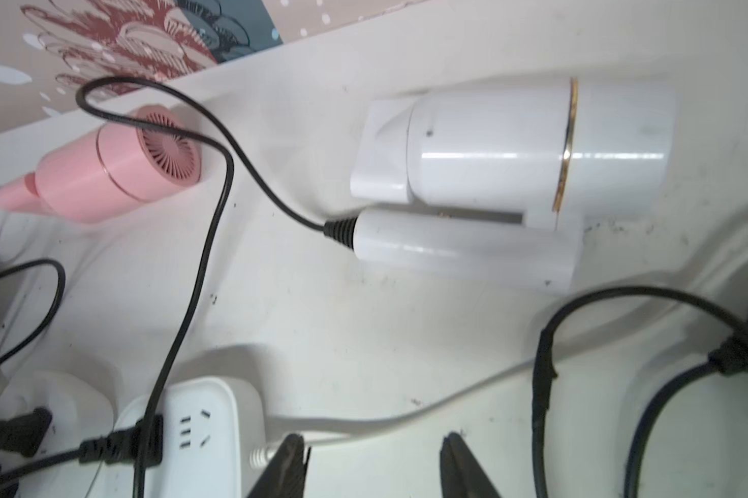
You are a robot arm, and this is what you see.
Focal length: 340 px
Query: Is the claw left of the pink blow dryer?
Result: no
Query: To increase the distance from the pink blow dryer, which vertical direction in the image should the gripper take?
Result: down
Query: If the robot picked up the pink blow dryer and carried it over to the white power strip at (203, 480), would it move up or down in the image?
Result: down
